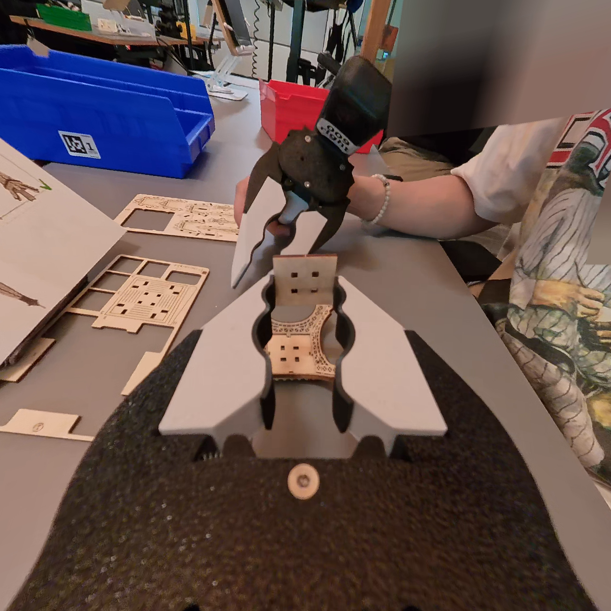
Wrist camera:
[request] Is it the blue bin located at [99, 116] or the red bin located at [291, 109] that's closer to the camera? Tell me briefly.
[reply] Closer: the blue bin
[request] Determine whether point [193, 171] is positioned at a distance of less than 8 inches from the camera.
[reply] no
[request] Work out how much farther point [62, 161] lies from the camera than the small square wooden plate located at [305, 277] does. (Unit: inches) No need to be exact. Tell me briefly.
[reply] Around 9 inches deeper.
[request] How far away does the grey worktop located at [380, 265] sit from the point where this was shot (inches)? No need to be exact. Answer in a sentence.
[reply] The camera is 13 inches from the grey worktop located at [380, 265].
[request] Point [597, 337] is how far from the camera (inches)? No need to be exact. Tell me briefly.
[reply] 8 inches, roughly.
